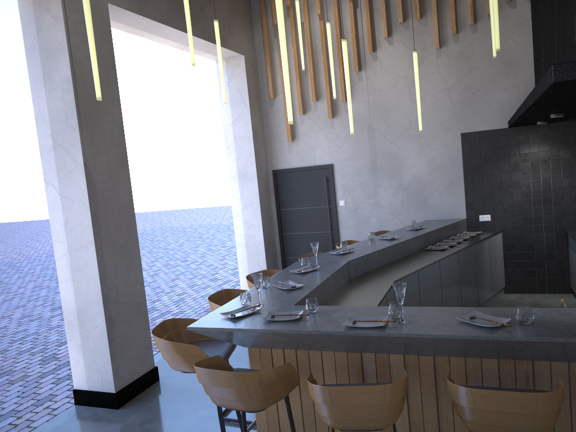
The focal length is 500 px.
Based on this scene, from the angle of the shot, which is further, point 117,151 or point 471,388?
point 117,151

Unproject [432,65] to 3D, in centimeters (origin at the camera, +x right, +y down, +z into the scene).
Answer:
(203, -212, 701)

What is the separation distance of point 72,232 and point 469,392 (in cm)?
373

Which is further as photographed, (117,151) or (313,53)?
(313,53)

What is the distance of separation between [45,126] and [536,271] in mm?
6271

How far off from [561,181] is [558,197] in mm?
202

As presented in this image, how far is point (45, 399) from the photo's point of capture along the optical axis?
202 inches

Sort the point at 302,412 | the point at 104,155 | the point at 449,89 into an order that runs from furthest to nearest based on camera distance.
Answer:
the point at 449,89 → the point at 104,155 → the point at 302,412

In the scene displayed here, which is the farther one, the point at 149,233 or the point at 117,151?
the point at 149,233

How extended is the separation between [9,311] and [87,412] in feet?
18.7

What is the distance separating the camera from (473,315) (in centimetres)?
285

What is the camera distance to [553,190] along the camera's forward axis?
6643 millimetres

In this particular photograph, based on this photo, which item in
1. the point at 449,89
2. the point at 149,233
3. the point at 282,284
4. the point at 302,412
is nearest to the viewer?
the point at 302,412

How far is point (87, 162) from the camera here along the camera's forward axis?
4468 mm

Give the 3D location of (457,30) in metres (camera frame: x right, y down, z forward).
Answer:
(2.32, -2.55, 6.84)

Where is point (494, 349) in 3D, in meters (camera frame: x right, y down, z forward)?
(1.09, 0.70, 2.63)

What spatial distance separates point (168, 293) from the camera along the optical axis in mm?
9428

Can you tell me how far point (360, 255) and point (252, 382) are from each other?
2711mm

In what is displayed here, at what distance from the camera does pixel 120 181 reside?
4.85 m

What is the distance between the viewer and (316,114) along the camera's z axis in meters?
7.72

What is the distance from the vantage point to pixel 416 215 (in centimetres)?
735

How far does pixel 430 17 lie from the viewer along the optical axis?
273 inches

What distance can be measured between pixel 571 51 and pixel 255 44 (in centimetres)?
536
